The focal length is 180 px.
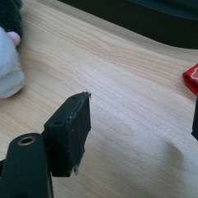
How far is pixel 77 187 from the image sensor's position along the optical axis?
105 millimetres

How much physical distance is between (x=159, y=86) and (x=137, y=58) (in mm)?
35

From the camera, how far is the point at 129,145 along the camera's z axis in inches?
4.51

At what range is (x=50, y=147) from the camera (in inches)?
2.75

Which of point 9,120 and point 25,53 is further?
point 25,53

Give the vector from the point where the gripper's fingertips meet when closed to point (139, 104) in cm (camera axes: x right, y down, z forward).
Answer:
(0.3, -0.2, 2.1)

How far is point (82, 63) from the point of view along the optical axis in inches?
6.17

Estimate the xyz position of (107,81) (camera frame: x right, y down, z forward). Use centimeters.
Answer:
(0.7, -1.4, 14.4)

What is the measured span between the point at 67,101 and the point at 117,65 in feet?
0.252

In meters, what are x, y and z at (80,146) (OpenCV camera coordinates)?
(-0.008, 0.021, 0.083)

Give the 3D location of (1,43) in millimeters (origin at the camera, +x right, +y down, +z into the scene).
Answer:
(-58, -33, 117)

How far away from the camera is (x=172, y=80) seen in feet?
0.458

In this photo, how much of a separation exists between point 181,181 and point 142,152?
2.8cm

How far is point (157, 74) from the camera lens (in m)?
0.144

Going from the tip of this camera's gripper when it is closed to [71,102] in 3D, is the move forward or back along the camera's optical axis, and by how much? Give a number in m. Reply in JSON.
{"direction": "back", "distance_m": 0.023}

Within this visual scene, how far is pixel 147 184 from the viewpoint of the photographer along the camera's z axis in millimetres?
101

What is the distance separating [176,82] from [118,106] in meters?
0.053

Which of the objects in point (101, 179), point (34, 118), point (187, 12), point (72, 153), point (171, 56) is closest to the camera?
point (72, 153)

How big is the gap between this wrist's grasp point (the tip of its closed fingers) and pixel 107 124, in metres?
0.027

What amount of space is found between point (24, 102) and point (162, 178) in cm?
10.8

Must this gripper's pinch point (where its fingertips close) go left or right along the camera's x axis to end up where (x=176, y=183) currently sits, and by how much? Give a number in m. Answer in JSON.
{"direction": "right", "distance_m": 0.018}

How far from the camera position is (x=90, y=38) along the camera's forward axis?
0.174 meters

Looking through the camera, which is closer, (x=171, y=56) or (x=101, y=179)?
(x=101, y=179)

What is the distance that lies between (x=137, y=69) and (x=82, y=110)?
0.261 feet

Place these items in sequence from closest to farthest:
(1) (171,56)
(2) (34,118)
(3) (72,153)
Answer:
(3) (72,153)
(2) (34,118)
(1) (171,56)

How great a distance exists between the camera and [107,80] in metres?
0.145

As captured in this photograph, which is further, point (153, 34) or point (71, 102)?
point (153, 34)
